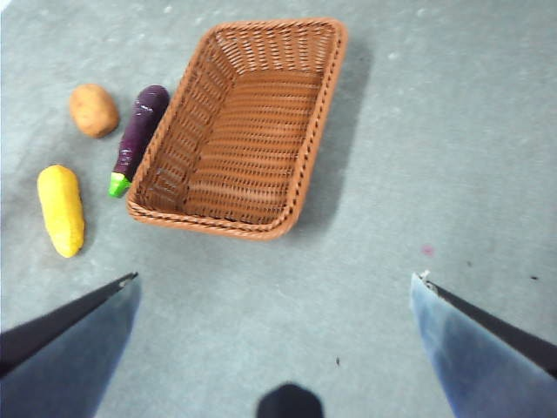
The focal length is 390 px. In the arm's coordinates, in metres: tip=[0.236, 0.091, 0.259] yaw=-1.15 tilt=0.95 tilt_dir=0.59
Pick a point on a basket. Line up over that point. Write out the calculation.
Basket: pixel (244, 126)
Where the gripper would land: (348, 388)
Offset right in the image: about -0.108 m
Offset up in the image: about 0.306 m
Image right, in the arm's axes = (cos(yaw), sin(yaw)) = (cos(-1.15), sin(-1.15)) = (0.408, -0.913)
Image up, in the arm's axes = (-sin(yaw), cos(yaw)) = (0.913, 0.408)
Move = offset right * image right + offset up * image up = -0.108 * (0.408, -0.913) + 0.306 * (0.913, 0.408) = (0.235, 0.223) m
Target = tip + move = (0.236, 0.091) + (0.235, 0.223) = (0.471, 0.314) m
Length of the move = sqrt(0.235^2 + 0.223^2) = 0.324 m
Lined up to begin with (within 0.02 m)? 0.324 >= 0.02, so no
